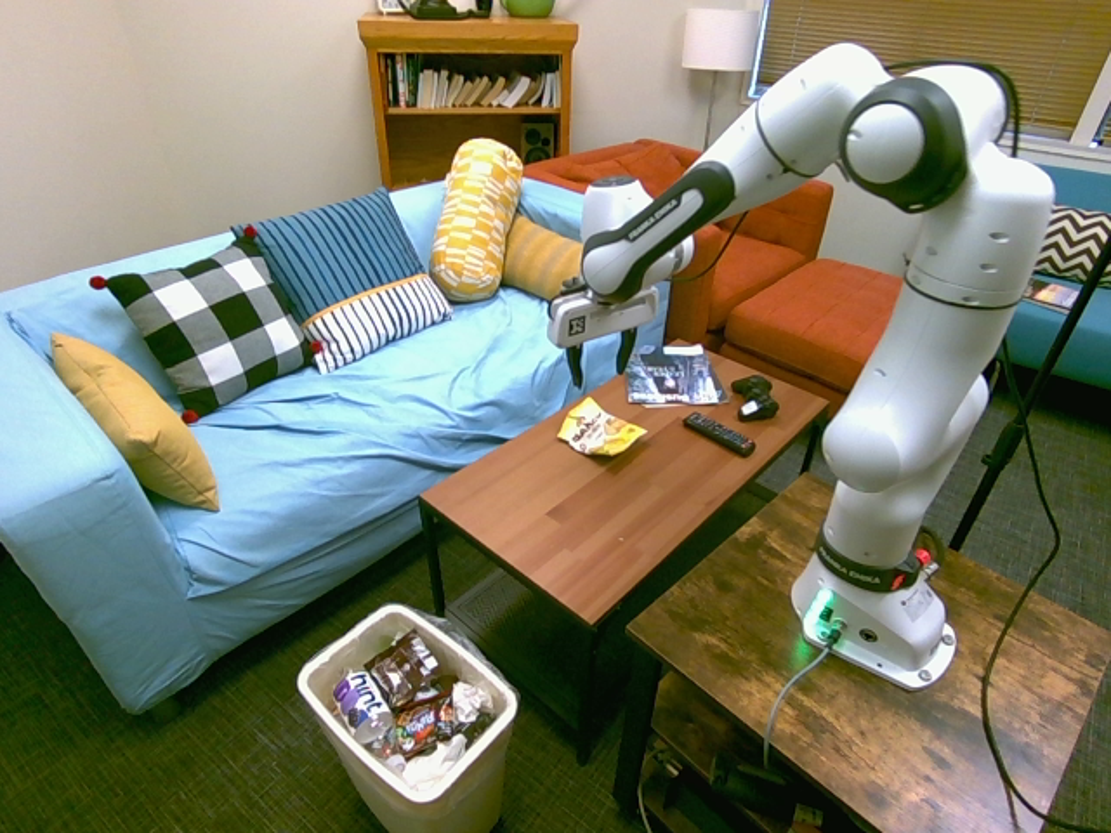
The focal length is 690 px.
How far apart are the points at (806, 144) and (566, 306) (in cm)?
42.8
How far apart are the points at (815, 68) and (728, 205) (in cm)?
16.0
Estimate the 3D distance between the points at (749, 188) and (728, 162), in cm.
3.8
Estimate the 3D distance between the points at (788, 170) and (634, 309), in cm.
40.6
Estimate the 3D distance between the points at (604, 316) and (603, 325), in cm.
1.5
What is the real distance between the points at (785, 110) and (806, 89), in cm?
2.8
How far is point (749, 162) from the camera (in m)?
0.768
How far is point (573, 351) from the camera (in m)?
1.127
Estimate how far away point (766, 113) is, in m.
0.740
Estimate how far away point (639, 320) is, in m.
1.152
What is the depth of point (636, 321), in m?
1.150
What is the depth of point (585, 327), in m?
1.097
